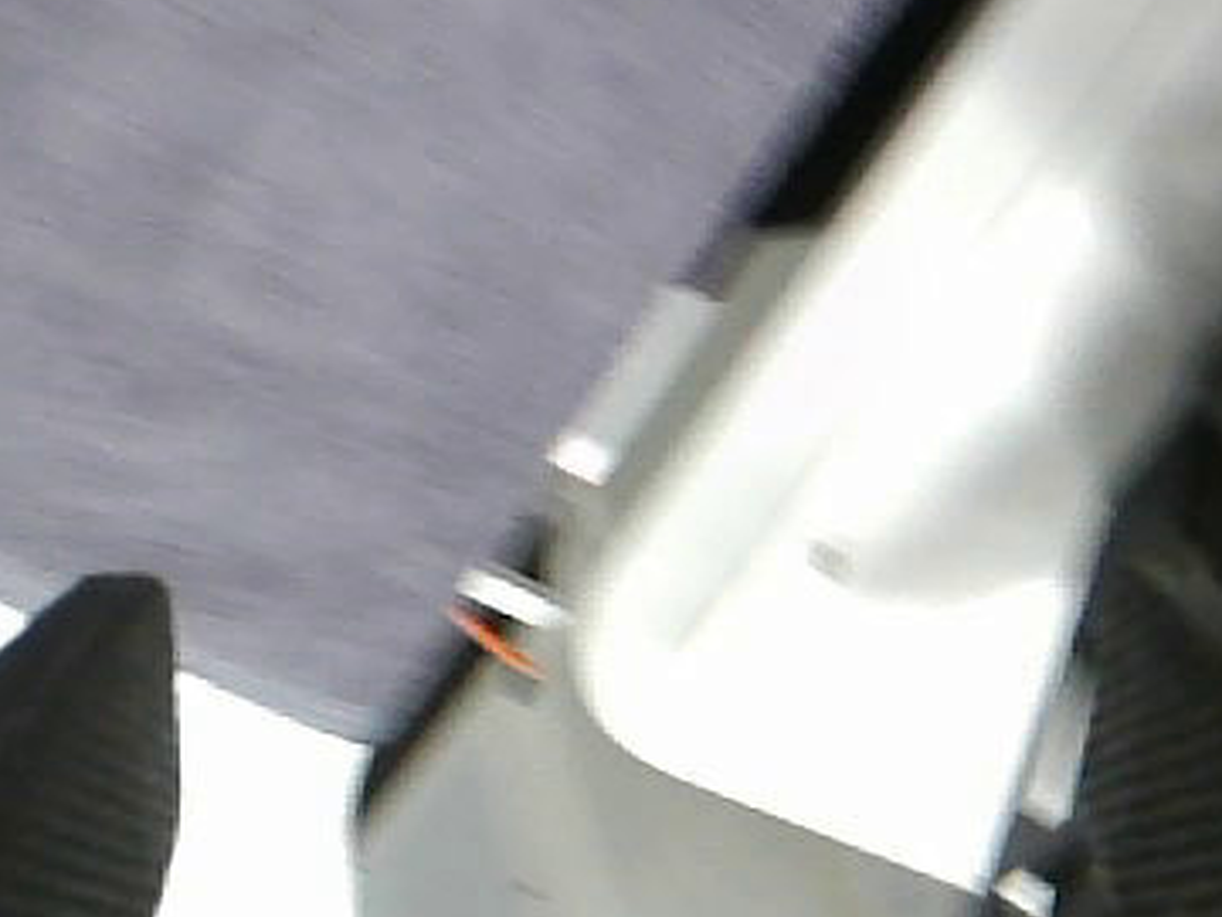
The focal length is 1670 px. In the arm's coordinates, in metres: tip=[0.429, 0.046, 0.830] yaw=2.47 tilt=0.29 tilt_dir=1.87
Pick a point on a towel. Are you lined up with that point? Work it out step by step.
Towel: pixel (232, 25)
Where the gripper would land: (435, 120)
Offset right in the image ≈ -0.022 m
Offset up in the image ≈ 0.015 m
Image right, in the arm's axes = (cos(yaw), sin(yaw)) = (cos(2.47), sin(2.47)) = (-0.783, 0.622)
Image up, in the arm's axes = (-sin(yaw), cos(yaw)) = (-0.622, -0.783)
Move = offset right · image right + offset up · image up = -0.022 · (-0.783, 0.622) + 0.015 · (-0.622, -0.783) = (0.008, -0.025) m
Target = tip + move = (0.429, 0.046) + (0.008, -0.025) = (0.437, 0.021) m
Length of the move = √(0.008² + (-0.025)²) = 0.026 m
Lined up (within 0.02 m)? 0.026 ≥ 0.02, so no
